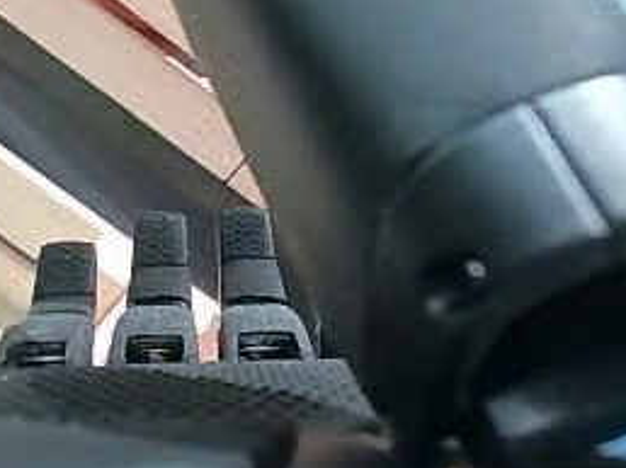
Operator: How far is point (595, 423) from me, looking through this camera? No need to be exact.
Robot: 6 centimeters
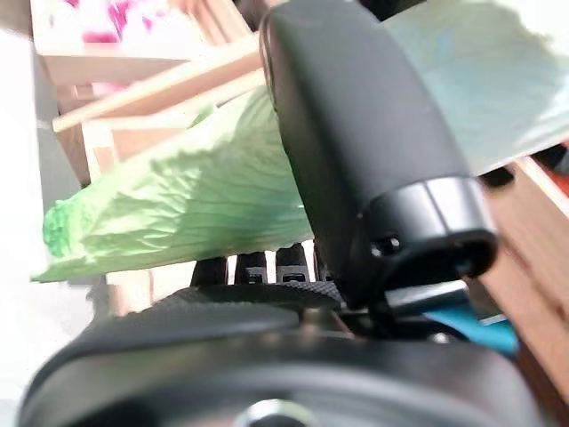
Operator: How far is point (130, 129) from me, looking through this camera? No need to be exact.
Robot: 39 centimeters
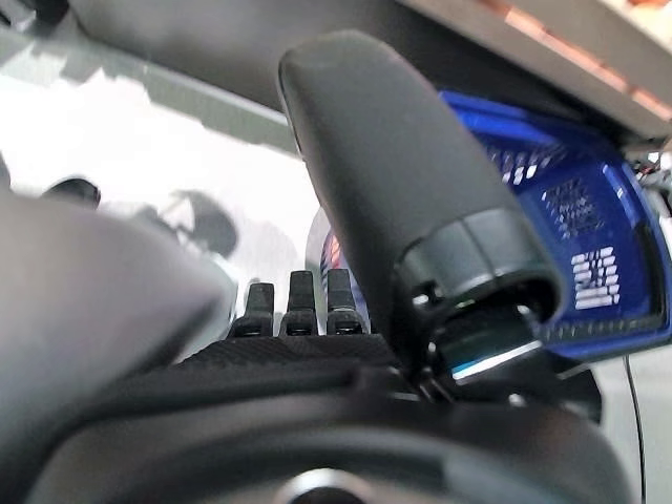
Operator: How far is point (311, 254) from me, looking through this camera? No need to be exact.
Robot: 60 centimeters
